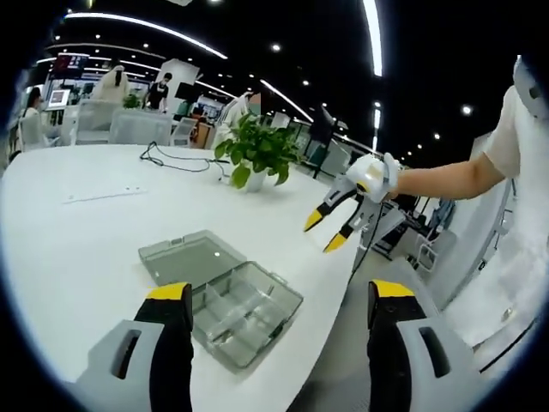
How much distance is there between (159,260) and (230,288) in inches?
5.01

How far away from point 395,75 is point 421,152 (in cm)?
306.8

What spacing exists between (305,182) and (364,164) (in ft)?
4.118

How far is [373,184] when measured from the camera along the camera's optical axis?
0.791 ft

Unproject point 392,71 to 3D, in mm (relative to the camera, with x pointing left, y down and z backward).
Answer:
(-2039, -2383, -2073)

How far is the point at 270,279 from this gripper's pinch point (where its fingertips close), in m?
0.182

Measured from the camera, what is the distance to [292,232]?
568 mm

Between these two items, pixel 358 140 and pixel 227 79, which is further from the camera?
pixel 358 140

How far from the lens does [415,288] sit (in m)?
0.225

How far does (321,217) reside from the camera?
0.321 meters

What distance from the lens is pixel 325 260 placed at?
481 mm

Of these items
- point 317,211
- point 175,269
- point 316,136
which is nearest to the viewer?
point 175,269

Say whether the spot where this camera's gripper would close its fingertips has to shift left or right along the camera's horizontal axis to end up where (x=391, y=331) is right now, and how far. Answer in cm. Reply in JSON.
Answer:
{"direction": "right", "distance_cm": 4.7}

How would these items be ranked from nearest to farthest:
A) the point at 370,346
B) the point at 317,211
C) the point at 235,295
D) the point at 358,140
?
the point at 370,346 < the point at 235,295 < the point at 317,211 < the point at 358,140

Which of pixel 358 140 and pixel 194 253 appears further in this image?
pixel 358 140

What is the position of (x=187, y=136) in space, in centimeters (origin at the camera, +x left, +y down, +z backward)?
(155.6, -116.3, -265.8)

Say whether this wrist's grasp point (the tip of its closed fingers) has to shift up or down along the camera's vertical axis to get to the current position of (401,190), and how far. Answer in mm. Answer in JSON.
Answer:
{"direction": "up", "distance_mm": 89}

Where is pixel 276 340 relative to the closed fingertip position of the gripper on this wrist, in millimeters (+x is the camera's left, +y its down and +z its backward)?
(6, 143, -98)

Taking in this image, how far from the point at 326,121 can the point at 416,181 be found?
194.9 centimetres

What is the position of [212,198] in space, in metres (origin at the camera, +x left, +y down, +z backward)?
(0.215, -0.020, -0.561)

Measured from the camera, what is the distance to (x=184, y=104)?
9.766ft

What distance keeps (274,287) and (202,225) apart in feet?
0.781

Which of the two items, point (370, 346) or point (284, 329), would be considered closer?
point (370, 346)

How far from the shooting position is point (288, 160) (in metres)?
0.693

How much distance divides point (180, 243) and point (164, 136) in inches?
39.94

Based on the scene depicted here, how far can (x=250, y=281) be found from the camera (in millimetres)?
303

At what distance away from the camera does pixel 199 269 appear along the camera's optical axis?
0.257 metres
